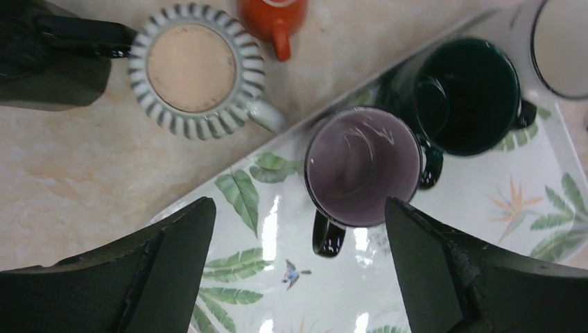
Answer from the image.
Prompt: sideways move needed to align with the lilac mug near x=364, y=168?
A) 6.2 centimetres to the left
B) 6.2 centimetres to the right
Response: B)

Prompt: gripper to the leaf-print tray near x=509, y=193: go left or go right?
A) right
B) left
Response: A)

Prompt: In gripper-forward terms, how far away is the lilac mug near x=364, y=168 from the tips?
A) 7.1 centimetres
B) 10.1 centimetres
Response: B)

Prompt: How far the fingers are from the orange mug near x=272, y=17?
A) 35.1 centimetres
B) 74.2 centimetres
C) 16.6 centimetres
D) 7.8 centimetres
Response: C)

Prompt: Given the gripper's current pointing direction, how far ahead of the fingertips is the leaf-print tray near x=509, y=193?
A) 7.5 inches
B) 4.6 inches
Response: B)

